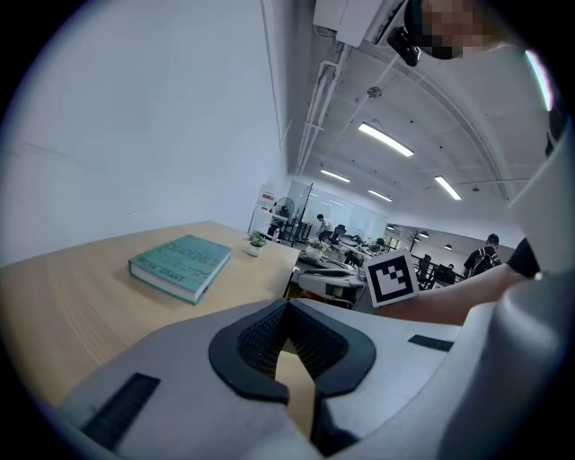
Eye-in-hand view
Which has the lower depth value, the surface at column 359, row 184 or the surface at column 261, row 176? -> The surface at column 261, row 176.
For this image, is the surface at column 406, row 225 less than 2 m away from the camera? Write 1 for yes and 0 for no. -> 0
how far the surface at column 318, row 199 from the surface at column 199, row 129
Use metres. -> Roughly 4.80 m.
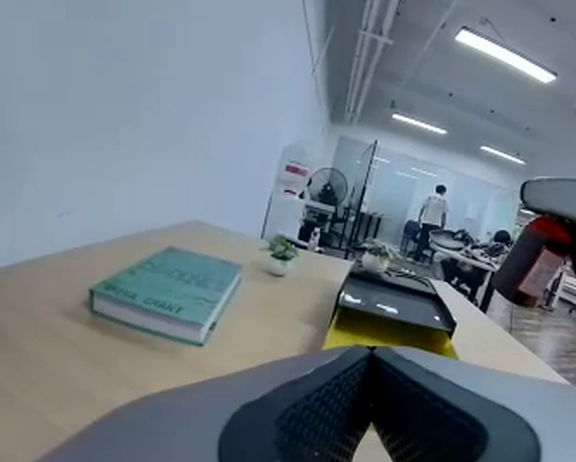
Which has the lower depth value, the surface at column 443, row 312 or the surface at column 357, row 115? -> The surface at column 443, row 312.
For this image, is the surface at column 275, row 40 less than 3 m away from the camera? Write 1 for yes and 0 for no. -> 1
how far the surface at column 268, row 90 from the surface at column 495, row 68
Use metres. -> Roughly 4.12 m.
